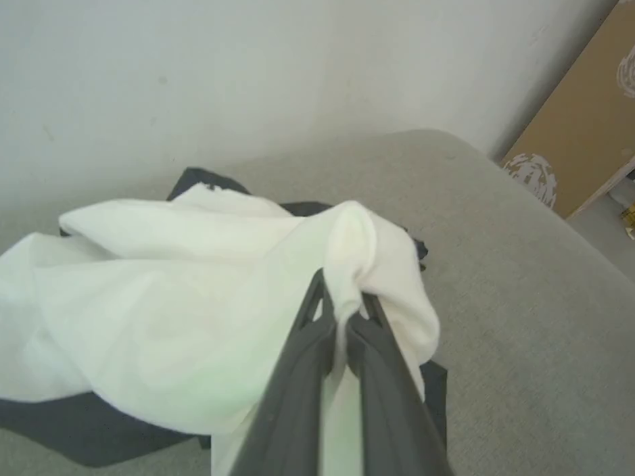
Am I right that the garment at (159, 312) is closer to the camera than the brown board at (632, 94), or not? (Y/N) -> Y
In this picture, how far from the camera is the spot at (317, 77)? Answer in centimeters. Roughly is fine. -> 49cm
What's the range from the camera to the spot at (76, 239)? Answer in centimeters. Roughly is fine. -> 24cm
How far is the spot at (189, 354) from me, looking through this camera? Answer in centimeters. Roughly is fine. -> 17cm
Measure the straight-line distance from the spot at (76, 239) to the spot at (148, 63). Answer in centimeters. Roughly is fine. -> 23cm
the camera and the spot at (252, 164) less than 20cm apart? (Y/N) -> N
